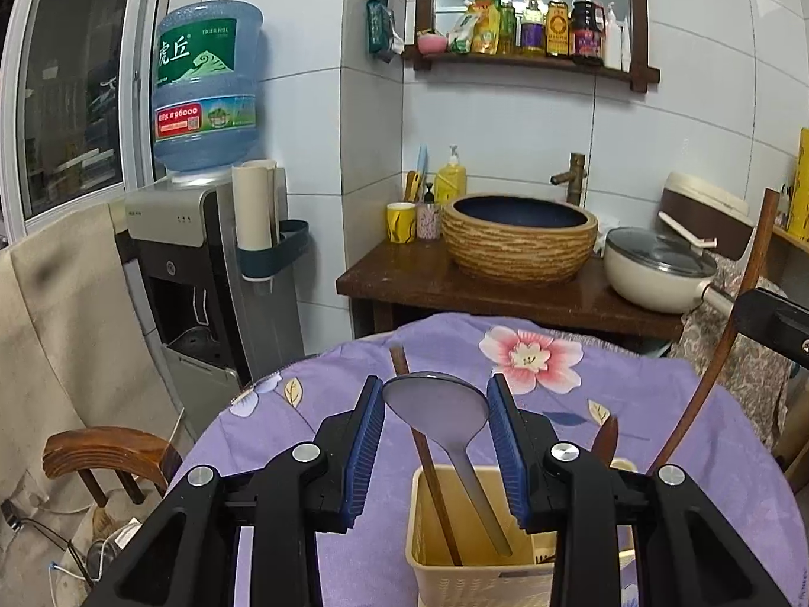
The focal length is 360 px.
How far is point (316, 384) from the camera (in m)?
0.469
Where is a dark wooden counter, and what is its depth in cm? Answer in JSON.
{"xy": [415, 283], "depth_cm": 80.9}
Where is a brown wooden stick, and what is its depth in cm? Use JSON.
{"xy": [432, 479], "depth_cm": 19.8}
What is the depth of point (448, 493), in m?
0.210
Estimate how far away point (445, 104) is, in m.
1.021
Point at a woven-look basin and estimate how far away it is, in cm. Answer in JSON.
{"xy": [518, 236], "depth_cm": 70.7}
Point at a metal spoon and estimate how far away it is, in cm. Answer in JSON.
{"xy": [438, 408], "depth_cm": 11.4}
